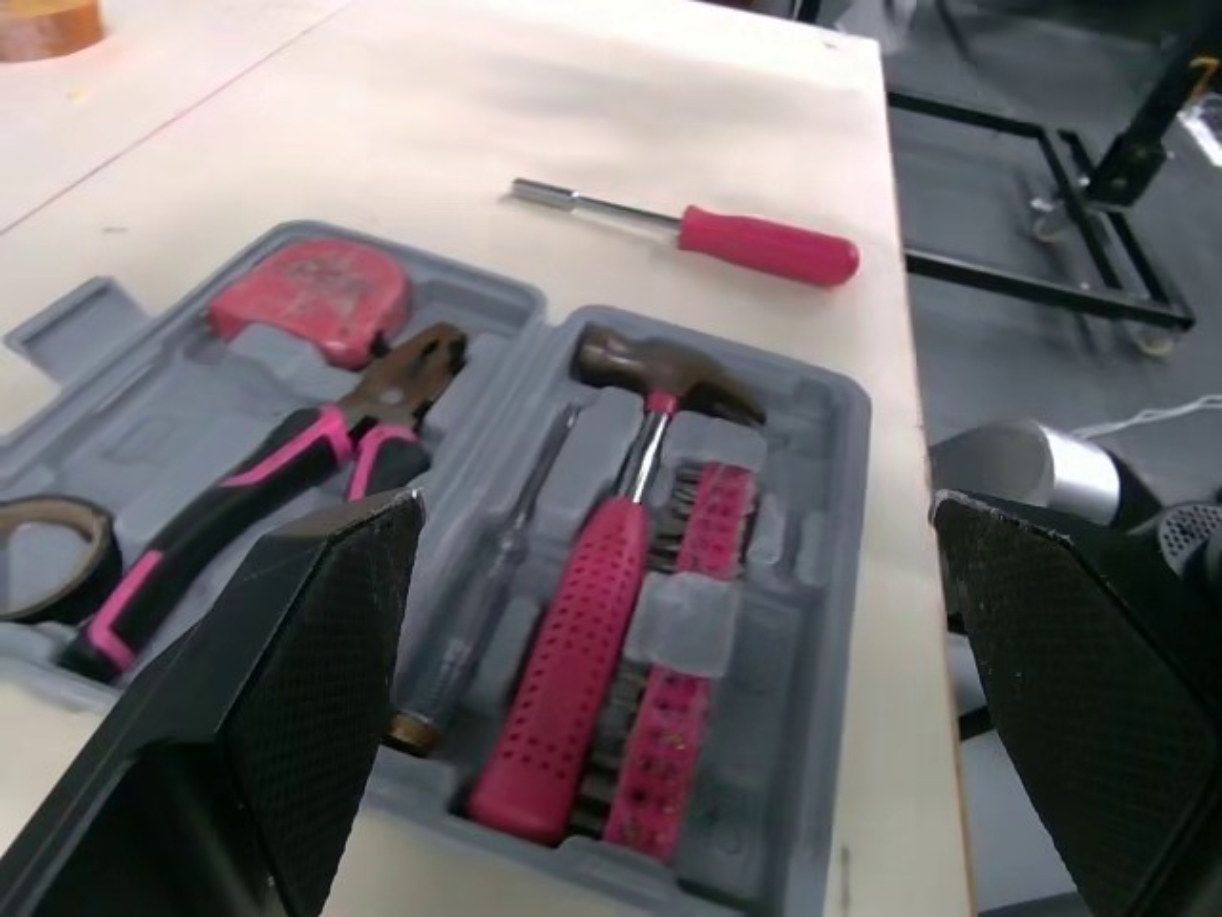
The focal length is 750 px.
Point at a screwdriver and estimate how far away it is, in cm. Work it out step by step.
Pixel: (766, 247)
Opposite edges: (512, 185), (855, 268)
Span in the image = sqrt((855 - 512)^2 + (268 - 185)^2) = 353 px
Actual span: about 17.2 cm
Distance from the camera = focal length * actual span / span in the image = 750 * 17.2 / 353 = 36.5 cm
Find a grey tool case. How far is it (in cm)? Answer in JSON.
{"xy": [163, 402], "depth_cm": 24.4}
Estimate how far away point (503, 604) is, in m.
0.21
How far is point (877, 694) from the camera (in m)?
0.21
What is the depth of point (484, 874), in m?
0.17
